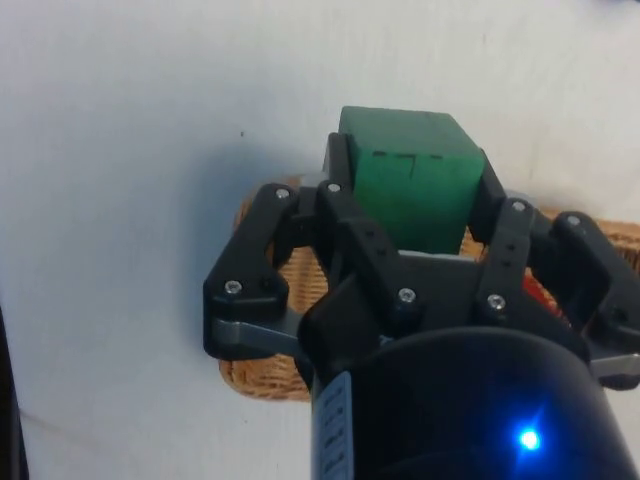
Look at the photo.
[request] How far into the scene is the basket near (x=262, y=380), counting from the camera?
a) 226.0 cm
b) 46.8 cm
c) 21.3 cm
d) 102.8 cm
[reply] b) 46.8 cm
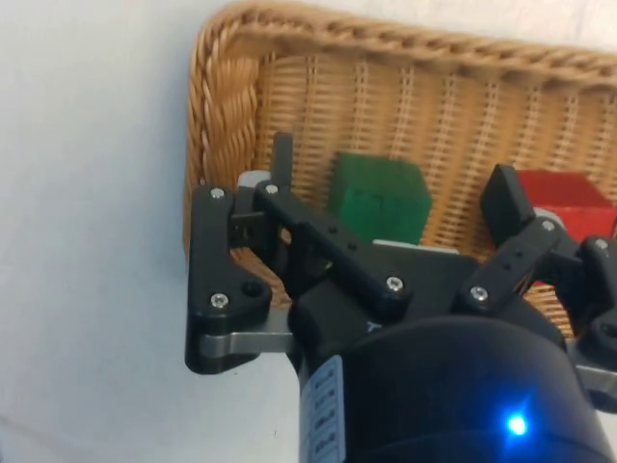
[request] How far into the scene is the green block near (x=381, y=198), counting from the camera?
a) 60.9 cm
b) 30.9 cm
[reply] b) 30.9 cm
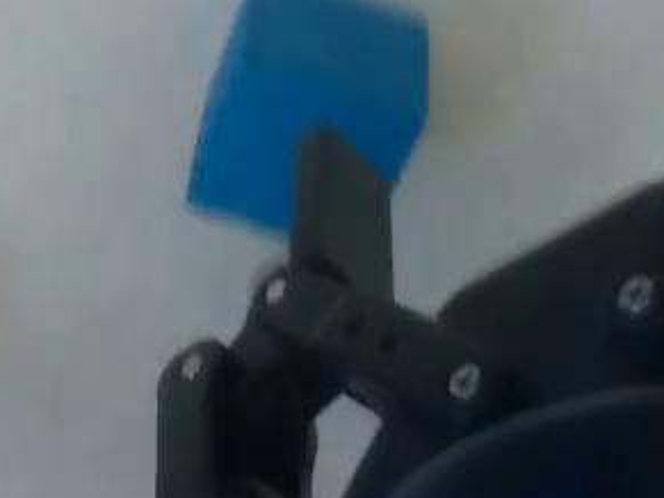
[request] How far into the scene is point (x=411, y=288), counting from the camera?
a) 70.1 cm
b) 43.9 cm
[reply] b) 43.9 cm
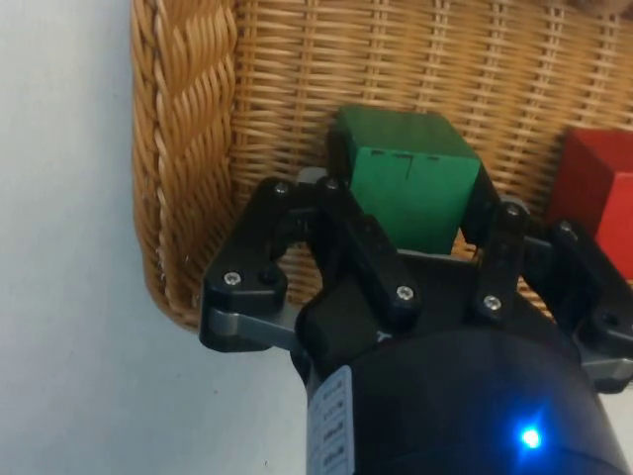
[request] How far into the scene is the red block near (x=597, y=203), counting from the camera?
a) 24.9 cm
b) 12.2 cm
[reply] a) 24.9 cm
